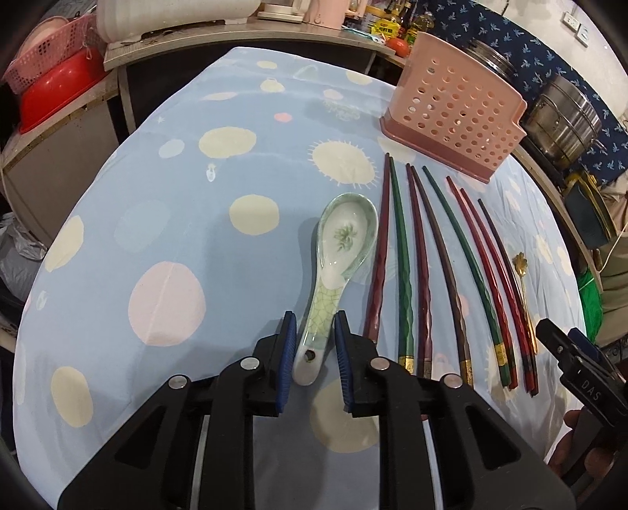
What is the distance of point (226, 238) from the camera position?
0.140 m

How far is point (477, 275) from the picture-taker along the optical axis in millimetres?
176

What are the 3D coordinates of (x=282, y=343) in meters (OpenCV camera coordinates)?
(-0.012, 0.033, 0.085)

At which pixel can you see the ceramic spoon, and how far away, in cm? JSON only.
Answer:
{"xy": [337, 271], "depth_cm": 14.2}

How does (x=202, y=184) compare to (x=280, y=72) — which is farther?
(x=280, y=72)

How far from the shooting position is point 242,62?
0.281 metres

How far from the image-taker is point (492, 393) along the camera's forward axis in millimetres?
126

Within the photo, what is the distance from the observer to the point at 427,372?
0.407 ft

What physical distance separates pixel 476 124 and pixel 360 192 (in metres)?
0.190

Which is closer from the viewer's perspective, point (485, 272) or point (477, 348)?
point (477, 348)

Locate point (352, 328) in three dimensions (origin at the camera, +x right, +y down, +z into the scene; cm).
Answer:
(2.2, 4.2, 13.2)

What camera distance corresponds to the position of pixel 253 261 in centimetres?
13.7

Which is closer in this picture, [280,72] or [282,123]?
[282,123]

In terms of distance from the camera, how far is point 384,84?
33.3 cm

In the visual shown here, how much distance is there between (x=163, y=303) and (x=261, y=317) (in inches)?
2.16

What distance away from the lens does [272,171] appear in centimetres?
17.9

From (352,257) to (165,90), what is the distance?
494 millimetres

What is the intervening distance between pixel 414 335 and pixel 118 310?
0.581ft
